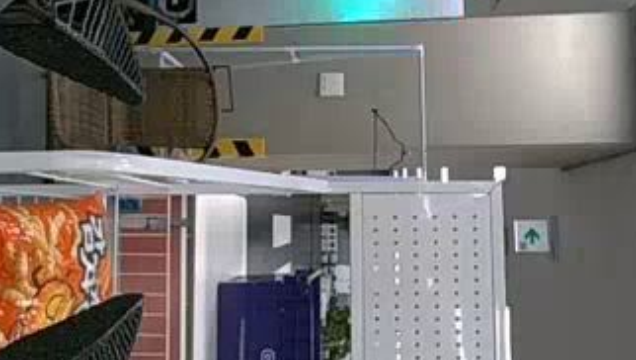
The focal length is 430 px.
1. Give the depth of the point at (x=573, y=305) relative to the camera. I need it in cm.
273.3 cm
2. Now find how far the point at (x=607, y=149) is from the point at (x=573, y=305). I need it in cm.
109.6 cm
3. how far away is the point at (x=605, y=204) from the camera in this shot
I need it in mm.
2420 mm
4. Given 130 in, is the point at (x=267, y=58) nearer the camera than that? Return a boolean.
True
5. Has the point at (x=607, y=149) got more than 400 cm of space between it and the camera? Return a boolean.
False
